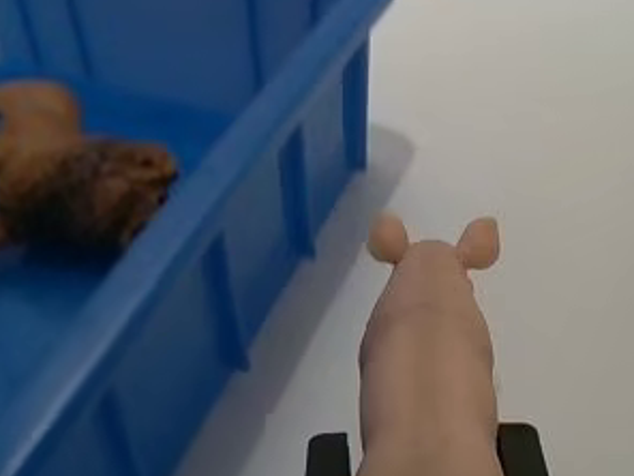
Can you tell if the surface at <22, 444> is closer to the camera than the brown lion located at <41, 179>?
yep
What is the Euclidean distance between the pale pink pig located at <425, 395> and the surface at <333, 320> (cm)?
9.6
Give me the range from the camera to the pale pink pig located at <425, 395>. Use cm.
15.8
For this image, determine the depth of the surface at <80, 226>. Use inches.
10.1
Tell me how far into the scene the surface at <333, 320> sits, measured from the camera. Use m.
0.253
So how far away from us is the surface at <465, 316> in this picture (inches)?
6.8
